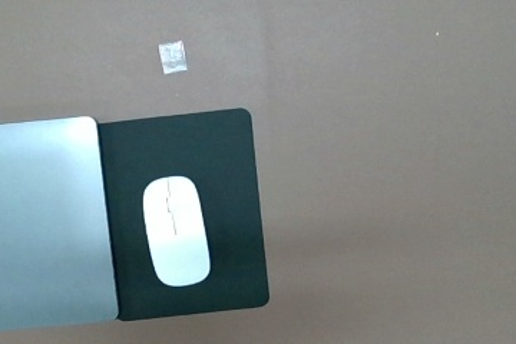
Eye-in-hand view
Q1. Which half of the photo should I crop off to keep the white mouse, right or left? Answer in JSON.
A1. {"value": "right"}

Q2. To look directly at the white mouse, should a person facing the camera head-on turn left or right? Answer in JSON.
A2. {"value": "right"}

